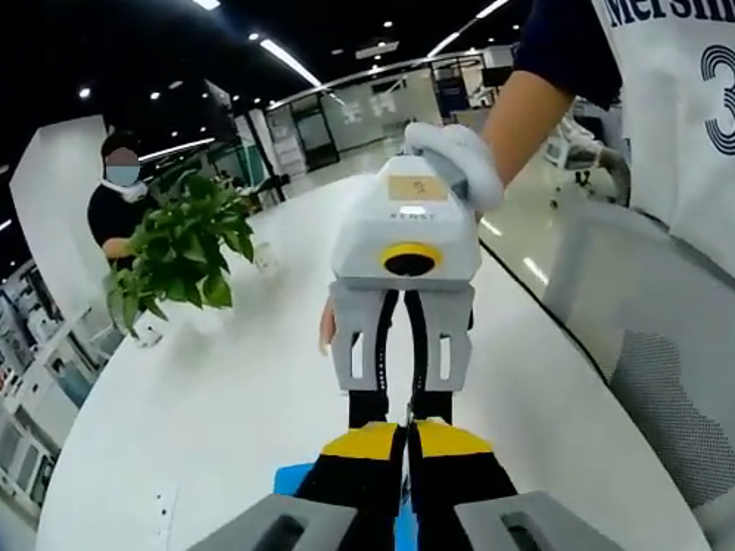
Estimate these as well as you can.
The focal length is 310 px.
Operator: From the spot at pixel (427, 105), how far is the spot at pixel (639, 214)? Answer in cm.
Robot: It's about 618 centimetres.
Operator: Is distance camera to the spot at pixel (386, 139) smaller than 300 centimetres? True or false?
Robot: False
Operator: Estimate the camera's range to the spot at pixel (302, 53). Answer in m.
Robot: I'd say 4.01 metres.
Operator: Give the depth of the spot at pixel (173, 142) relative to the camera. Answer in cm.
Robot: The spot at pixel (173, 142) sits about 420 centimetres away.
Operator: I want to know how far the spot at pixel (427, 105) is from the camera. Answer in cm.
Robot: Approximately 540 centimetres.
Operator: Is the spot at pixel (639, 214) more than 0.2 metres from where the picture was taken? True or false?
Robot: True
